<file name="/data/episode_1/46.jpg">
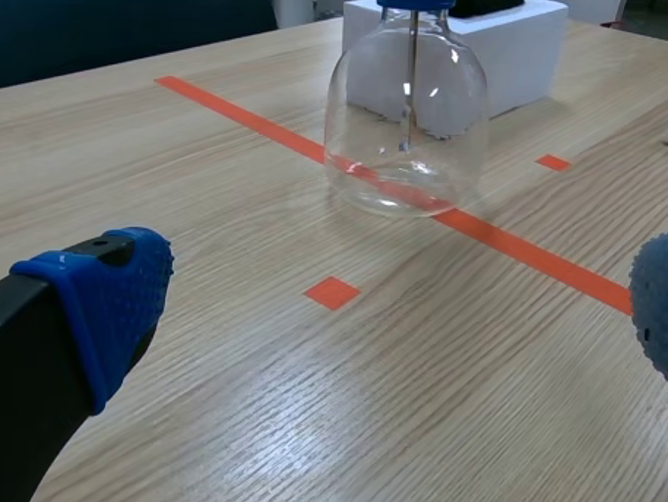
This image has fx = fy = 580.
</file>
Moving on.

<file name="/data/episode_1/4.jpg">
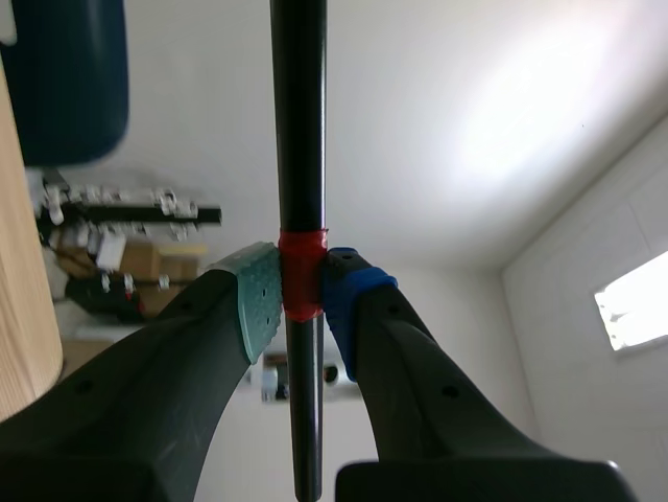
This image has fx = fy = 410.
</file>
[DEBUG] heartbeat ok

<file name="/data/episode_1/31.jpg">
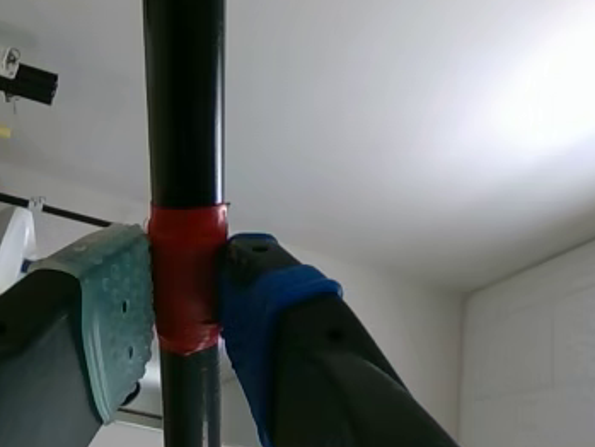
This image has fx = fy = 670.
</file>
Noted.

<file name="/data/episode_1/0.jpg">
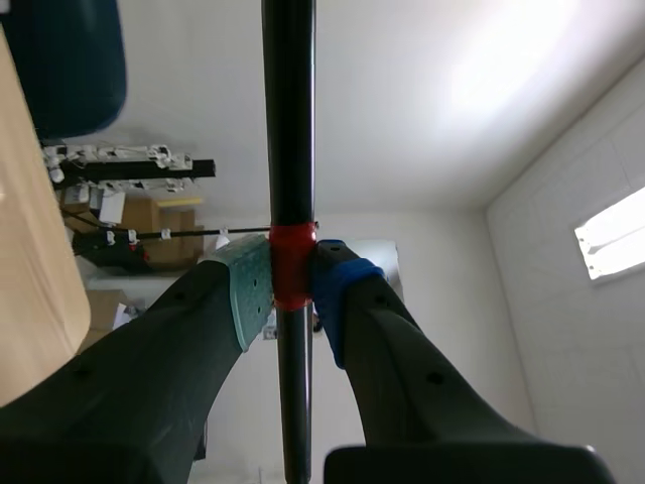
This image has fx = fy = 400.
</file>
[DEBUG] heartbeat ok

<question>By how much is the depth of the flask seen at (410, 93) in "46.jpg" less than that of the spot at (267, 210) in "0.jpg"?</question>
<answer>2360 millimeters.</answer>
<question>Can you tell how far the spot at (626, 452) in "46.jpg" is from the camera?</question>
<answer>217 millimeters.</answer>
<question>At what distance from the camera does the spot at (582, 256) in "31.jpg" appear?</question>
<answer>2401 millimeters.</answer>
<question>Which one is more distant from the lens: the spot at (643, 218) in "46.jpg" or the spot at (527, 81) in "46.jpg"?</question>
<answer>The spot at (527, 81) in "46.jpg".</answer>
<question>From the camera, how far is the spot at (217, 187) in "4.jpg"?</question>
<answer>1908 millimeters.</answer>
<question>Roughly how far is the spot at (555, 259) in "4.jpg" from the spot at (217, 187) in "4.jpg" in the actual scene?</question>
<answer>1878 millimeters.</answer>
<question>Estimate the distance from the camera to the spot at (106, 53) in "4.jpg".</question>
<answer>592 millimeters.</answer>
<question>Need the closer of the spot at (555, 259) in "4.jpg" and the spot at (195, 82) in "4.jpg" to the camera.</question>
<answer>The spot at (195, 82) in "4.jpg".</answer>
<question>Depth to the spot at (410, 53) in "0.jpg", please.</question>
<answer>1497 millimeters.</answer>
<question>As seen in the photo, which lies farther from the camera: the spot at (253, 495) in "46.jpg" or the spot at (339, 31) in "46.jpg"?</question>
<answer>The spot at (339, 31) in "46.jpg".</answer>
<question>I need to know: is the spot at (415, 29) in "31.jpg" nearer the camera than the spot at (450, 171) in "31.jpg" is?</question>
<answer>Yep.</answer>
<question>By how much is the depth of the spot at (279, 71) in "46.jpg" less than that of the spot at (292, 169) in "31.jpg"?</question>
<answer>1644 millimeters.</answer>
